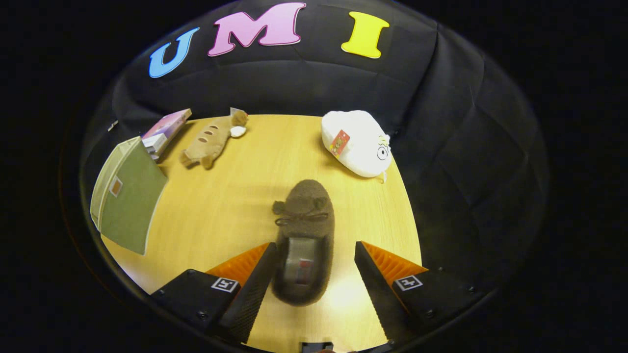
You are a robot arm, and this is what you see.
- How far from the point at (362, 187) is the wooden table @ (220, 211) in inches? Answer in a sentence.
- It's about 12.3 inches.
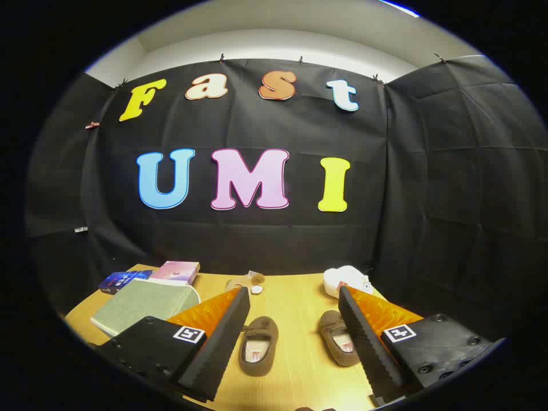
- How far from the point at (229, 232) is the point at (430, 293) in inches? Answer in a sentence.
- It's about 41.7 inches.
